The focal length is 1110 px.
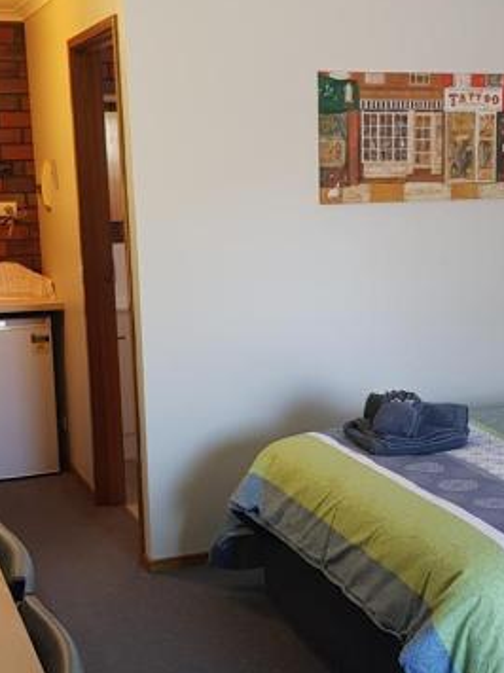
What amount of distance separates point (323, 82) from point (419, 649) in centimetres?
245

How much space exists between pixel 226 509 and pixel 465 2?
2.27m

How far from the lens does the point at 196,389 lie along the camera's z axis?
4361mm

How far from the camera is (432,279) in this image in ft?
15.3

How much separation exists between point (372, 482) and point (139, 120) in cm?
164

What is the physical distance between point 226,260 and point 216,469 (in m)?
0.83

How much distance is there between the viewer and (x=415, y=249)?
461 centimetres

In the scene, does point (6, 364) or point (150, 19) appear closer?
point (150, 19)

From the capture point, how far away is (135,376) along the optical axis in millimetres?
4375

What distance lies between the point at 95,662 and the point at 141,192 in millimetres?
1675

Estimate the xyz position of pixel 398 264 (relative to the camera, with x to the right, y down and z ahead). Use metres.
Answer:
(0.61, -0.30, 4.59)

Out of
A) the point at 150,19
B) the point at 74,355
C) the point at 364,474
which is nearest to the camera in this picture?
the point at 364,474

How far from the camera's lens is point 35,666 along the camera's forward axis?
1.72m

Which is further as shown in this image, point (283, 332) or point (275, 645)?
point (283, 332)

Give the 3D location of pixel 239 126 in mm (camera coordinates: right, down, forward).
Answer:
(-44, -797, 4271)

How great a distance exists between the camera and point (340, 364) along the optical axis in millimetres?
4547

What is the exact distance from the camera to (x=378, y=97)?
4449mm

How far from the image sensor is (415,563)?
286cm

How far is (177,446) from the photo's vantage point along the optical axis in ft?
14.3

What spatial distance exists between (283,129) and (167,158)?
0.48m

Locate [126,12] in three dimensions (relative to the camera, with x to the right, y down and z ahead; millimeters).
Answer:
(-446, -1156, 4064)

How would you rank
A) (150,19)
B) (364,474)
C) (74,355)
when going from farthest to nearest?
(74,355), (150,19), (364,474)

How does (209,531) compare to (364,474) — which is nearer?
(364,474)
